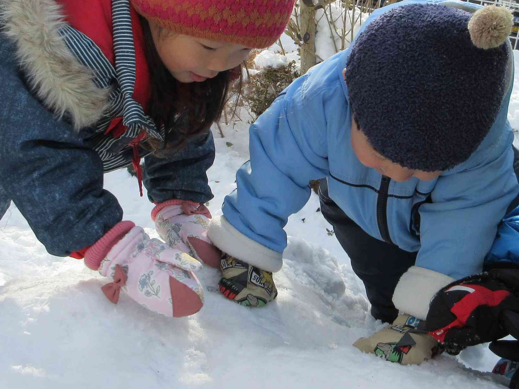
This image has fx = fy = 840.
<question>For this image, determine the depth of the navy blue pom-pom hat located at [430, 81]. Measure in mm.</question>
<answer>908</answer>
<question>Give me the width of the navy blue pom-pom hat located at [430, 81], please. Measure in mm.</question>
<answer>198</answer>
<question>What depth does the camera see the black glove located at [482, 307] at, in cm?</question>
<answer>94.9</answer>
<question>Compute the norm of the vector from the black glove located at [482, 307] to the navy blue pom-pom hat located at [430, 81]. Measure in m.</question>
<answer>0.264</answer>
